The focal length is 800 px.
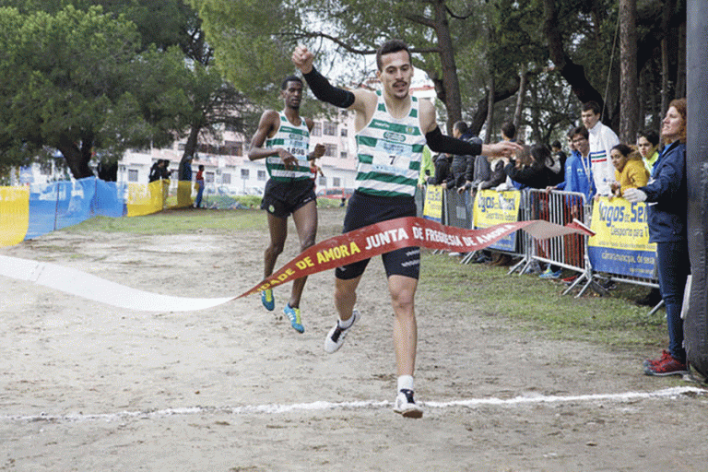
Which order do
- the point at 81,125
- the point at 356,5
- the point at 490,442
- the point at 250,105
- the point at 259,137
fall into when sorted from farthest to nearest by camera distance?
the point at 250,105, the point at 81,125, the point at 356,5, the point at 259,137, the point at 490,442

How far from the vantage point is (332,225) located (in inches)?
1013

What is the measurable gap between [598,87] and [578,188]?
15.6 meters

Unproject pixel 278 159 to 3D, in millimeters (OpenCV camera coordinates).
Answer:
(-685, -693, 7281)

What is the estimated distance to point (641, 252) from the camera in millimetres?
8961

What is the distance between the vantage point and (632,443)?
4.45 metres

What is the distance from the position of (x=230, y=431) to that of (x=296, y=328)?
2.21 metres

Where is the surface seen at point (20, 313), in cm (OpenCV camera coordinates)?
(-372, 87, 891)

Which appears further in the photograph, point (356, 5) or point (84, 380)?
point (356, 5)

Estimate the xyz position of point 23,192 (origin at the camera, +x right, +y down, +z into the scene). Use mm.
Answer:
(-7408, -982, 17906)

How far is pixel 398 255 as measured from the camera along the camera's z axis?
4750 mm

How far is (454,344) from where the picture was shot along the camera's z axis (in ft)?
24.5

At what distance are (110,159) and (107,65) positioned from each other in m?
4.04

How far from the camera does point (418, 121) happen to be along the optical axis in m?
4.93

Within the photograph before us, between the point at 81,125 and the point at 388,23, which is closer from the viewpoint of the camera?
the point at 388,23

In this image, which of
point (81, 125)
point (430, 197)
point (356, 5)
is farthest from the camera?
point (81, 125)

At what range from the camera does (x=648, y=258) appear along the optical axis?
29.1 feet

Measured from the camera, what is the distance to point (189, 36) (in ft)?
149

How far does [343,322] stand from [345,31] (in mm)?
19020

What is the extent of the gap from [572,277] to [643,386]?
5290 millimetres

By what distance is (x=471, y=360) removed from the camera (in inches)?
266

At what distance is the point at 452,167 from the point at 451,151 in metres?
10.3

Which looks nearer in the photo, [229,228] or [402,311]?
[402,311]
